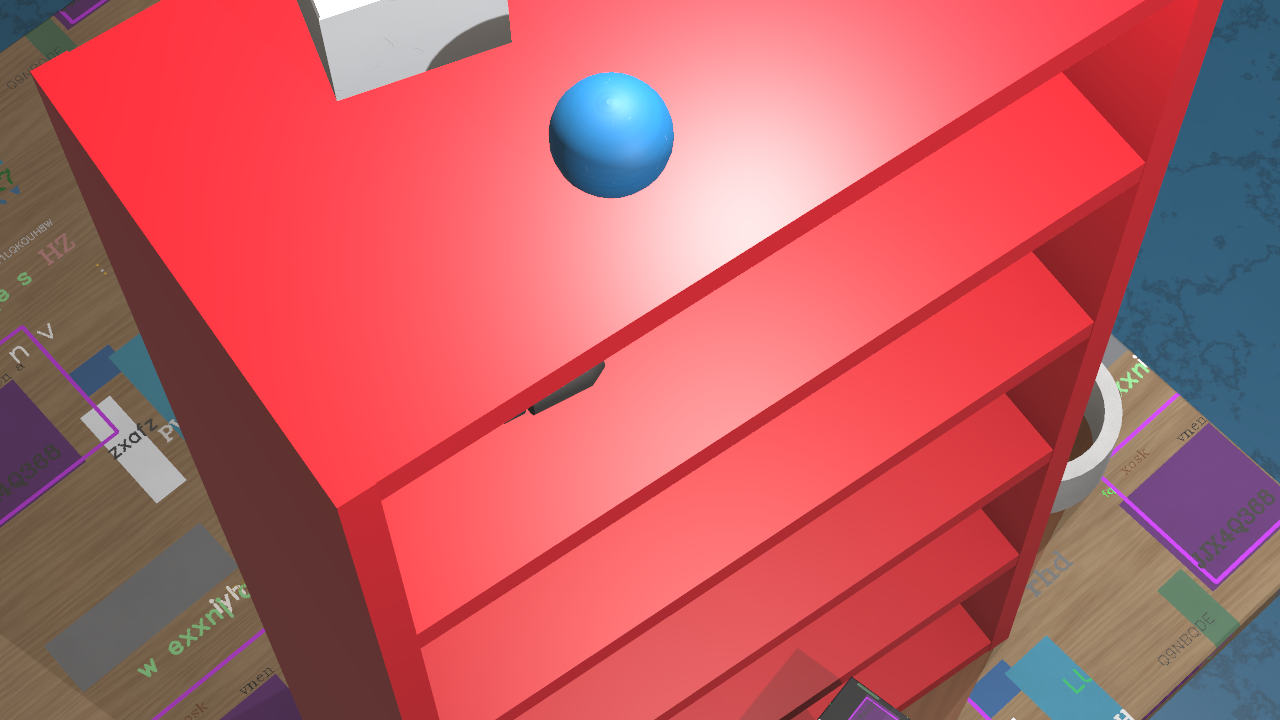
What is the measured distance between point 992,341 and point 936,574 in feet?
0.881

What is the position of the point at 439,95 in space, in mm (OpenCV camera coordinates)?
(-66, -87, 837)

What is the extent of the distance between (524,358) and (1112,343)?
832mm

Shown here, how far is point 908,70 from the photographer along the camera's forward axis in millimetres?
838

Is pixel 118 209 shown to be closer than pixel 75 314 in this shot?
Yes

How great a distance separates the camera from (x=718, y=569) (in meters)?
1.049

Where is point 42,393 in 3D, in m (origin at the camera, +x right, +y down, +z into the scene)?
(-0.365, 0.020, 1.554)

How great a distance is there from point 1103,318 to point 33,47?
33.24 inches

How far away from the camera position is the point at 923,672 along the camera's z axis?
57.12 inches

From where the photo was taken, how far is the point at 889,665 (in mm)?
1453

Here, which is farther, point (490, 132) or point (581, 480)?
point (581, 480)

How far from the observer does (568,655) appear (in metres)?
1.033

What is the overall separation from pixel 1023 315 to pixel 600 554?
0.698 feet

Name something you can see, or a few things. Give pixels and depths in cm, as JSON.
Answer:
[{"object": "ball", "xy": [611, 135], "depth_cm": 78.6}]

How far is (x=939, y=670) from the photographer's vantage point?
4.761 feet

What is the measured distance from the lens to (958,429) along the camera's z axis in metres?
1.223

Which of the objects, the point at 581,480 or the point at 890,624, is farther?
the point at 890,624

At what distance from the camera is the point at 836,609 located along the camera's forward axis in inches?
52.19
